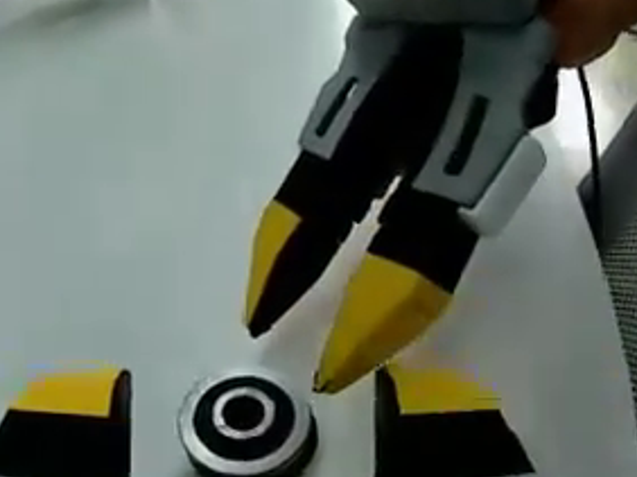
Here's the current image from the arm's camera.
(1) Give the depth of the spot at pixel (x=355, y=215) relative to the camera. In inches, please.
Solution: About 7.2 in.
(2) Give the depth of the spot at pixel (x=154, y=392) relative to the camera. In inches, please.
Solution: About 6.6 in.
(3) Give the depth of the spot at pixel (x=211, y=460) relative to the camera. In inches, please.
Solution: About 5.2 in.
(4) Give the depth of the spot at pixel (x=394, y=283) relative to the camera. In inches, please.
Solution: About 5.5 in.
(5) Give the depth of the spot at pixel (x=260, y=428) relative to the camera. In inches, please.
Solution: About 5.5 in.
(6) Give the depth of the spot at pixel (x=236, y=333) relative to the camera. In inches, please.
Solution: About 7.6 in.
